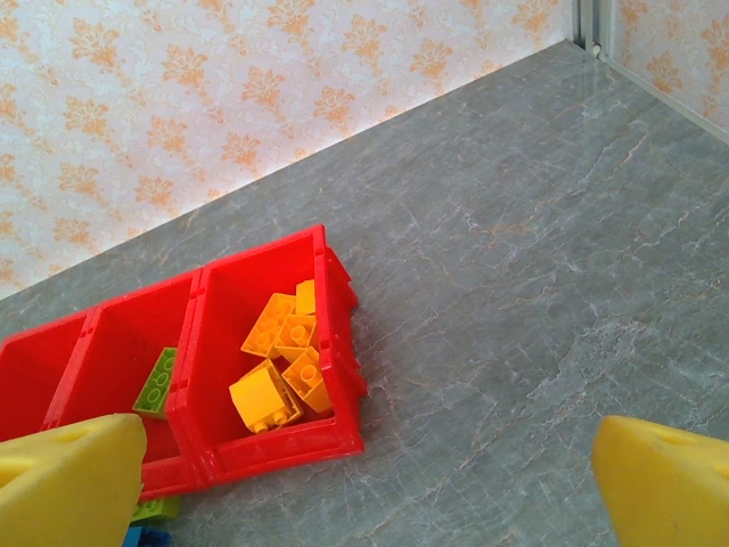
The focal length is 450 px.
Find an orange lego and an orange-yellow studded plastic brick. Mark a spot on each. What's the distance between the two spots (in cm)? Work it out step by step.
Orange lego: pixel (304, 290), depth ≈ 40.1 cm
Orange-yellow studded plastic brick: pixel (264, 401), depth ≈ 32.7 cm
Gap across the image ≈ 8.1 cm
Depth gap = 40.1 − 32.7 = 7.4 cm
Distance = √(gap across the image² + depth gap²) = √(8.1² + 7.4²) = 11.0 cm
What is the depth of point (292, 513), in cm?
31.9
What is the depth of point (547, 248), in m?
0.38
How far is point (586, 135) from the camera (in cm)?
44.9
